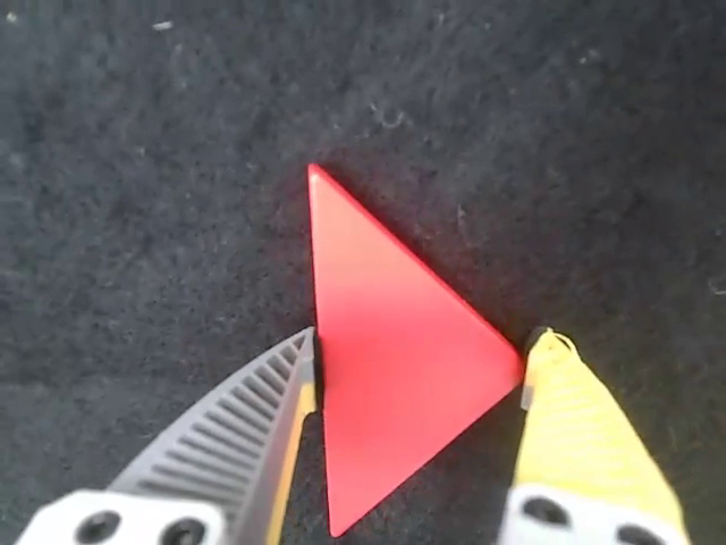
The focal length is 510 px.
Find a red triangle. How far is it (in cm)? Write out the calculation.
Location: (414, 363)
Endpoints: (322, 350), (503, 339)
Span in pixels = √((503 - 322)² + (350 - 339)²) = 181 px
True span ≈ 4.1 cm
Distance = focal length · true span / span in pixels = 510 · 4.1 / 181 = 11.6 cm
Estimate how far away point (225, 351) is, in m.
0.125
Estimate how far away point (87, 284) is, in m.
0.118
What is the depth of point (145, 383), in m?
0.128
